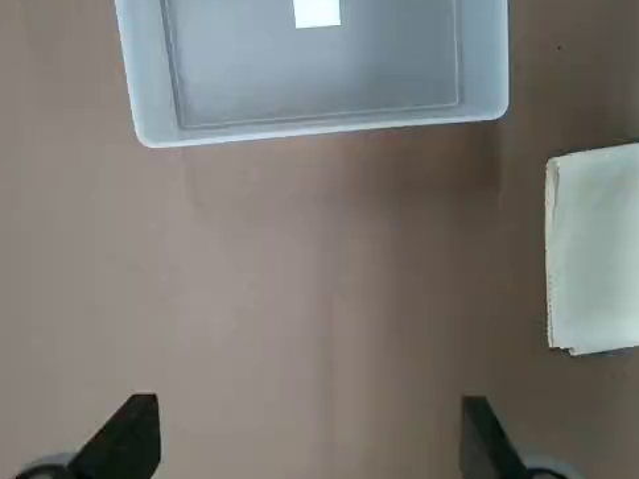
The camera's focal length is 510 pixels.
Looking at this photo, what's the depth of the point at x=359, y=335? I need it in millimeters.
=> 593
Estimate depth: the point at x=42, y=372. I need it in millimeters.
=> 597
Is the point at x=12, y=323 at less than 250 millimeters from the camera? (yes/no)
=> No.
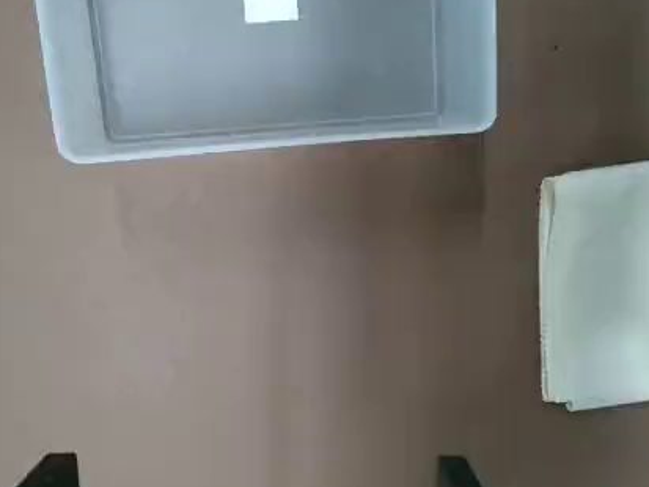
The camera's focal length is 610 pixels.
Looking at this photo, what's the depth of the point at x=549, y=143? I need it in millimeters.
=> 574
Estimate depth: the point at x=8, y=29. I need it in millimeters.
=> 507
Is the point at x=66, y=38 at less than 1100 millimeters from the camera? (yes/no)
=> Yes.
